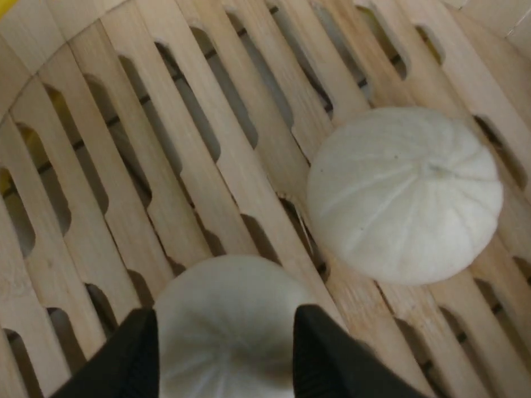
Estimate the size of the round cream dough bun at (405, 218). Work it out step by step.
Real span ≈ 5.0 cm
Edges: (405, 107), (405, 284)
Span in the image = 284 - 107 = 177 px
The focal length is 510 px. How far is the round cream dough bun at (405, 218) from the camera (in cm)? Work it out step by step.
Depth = focal length · real span / span in the image = 510 · 5.0 / 177 = 14.4 cm
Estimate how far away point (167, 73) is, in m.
0.190
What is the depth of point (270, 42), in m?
0.190
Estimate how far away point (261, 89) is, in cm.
18.6
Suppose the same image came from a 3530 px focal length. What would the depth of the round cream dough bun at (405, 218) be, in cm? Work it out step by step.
Depth = focal length · real span / span in the image = 3530 · 5.0 / 177 = 99.7 cm
